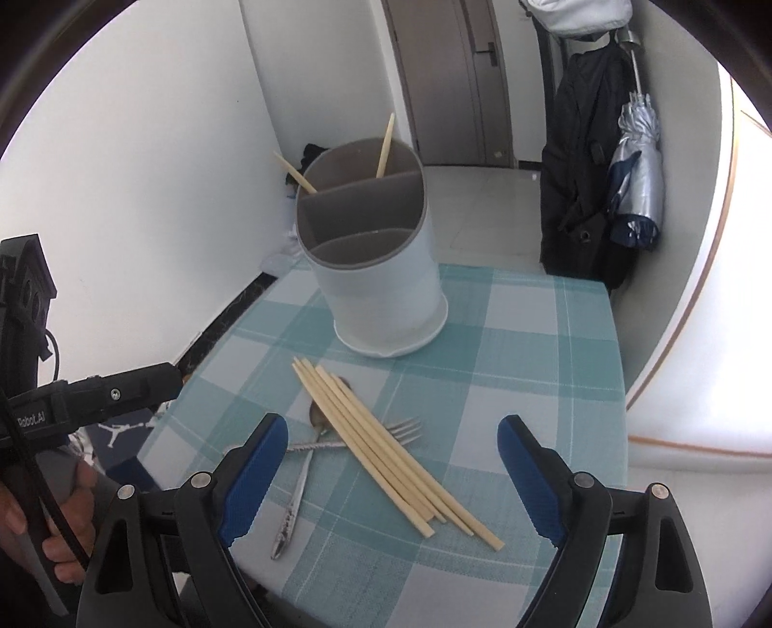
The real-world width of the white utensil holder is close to 9 centimetres.
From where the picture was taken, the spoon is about 20 centimetres away.
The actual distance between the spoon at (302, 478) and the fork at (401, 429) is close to 9 centimetres.
